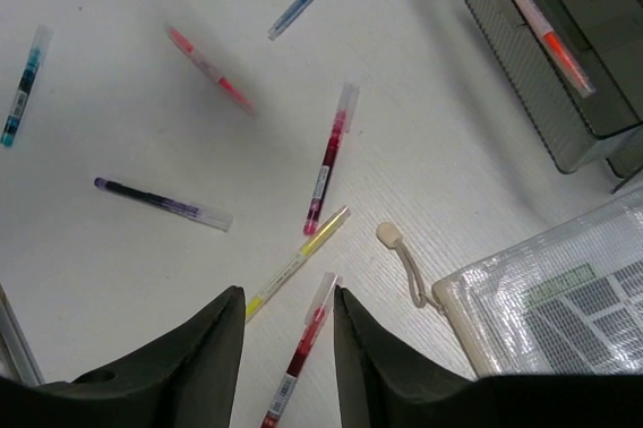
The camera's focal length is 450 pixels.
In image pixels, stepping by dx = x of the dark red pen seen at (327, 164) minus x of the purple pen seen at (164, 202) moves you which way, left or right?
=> Right.
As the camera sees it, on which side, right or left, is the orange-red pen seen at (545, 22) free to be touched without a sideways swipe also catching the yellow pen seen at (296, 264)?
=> Right.
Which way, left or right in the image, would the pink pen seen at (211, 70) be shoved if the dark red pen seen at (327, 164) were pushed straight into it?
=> Left.
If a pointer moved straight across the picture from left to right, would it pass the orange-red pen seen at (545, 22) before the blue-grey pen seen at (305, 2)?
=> No.
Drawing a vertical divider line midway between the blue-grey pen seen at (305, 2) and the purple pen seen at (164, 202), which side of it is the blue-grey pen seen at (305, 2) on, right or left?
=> Right.
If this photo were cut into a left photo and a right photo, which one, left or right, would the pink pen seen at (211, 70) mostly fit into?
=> Left.
